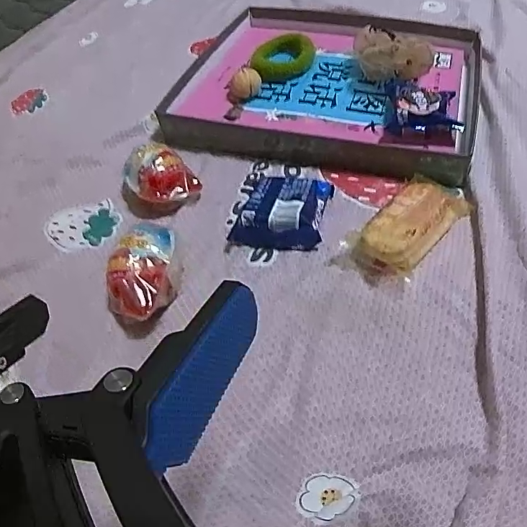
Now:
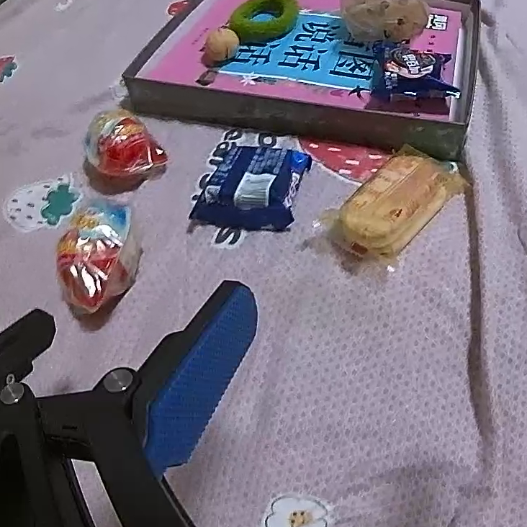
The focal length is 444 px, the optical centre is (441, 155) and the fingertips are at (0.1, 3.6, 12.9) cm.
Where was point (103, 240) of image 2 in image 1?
[151, 258]
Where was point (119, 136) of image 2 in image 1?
[159, 166]
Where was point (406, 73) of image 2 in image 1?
[415, 109]
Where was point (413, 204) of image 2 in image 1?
[425, 225]
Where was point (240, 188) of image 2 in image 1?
[273, 213]
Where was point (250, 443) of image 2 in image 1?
[287, 431]
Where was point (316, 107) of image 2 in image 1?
[335, 141]
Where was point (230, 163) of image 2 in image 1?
[262, 192]
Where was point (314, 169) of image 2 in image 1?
[337, 196]
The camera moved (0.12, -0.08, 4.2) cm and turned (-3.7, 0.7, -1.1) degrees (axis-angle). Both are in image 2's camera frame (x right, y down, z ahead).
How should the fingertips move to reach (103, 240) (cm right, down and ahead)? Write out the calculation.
Match in image 1: (151, 258)
Lens distortion: too large to triangulate
Depth ≈ 18.9 cm
Right of the camera ≈ -18.7 cm
Down from the camera ≈ 4.7 cm
From the fingertips = (right, down, depth) - fingertips = (-18.7, 4.7, 18.9) - (0.1, 3.6, 12.9) = (-18.8, 1.1, 6.0) cm
Between the fingers? no
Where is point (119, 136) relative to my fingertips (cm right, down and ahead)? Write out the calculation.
Match in image 1: (159, 166)
Lens distortion: too large to triangulate
Depth ≈ 24.8 cm
Right of the camera ≈ -22.4 cm
Down from the camera ≈ -1.3 cm
From the fingertips = (right, down, depth) - fingertips = (-22.4, -1.3, 24.8) - (0.1, 3.6, 12.9) = (-22.5, -4.9, 11.9) cm
Between the fingers? no
